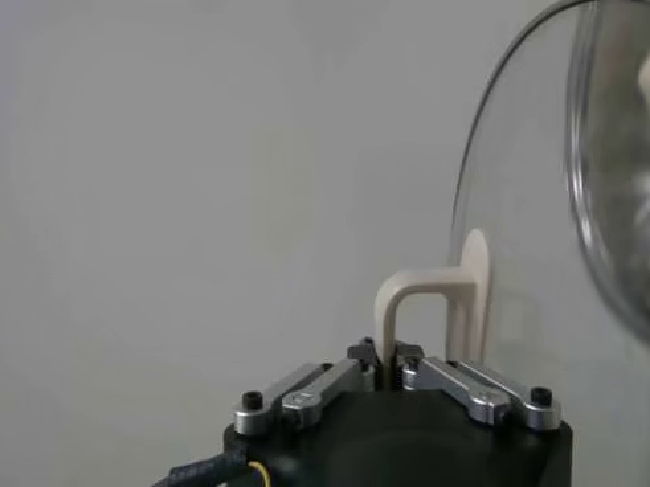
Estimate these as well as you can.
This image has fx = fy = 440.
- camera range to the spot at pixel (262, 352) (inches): 24.5
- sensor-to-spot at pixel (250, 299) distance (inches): 23.9
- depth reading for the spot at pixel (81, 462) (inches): 27.6
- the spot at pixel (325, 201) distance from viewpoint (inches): 22.4
